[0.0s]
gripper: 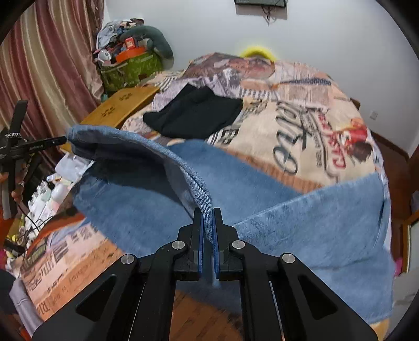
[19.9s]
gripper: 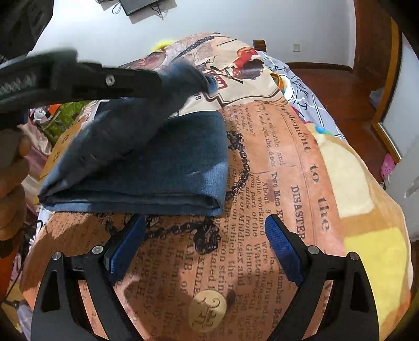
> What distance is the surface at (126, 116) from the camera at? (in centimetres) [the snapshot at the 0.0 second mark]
59.2cm.
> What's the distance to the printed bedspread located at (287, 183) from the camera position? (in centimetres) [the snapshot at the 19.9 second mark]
17.9cm.
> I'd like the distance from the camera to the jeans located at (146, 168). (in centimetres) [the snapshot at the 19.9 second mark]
15.9cm.
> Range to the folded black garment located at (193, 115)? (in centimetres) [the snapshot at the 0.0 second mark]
46.0cm.
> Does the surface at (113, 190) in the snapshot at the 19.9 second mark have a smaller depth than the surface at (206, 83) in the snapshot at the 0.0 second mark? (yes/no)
Yes.
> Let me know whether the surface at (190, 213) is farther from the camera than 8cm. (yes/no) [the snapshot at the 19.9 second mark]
Yes.
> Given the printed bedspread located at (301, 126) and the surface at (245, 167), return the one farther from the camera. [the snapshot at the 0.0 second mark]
The printed bedspread located at (301, 126).
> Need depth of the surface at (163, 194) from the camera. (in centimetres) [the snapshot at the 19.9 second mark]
14.1cm.
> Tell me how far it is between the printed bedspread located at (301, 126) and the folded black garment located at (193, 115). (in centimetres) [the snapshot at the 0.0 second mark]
30.2cm.
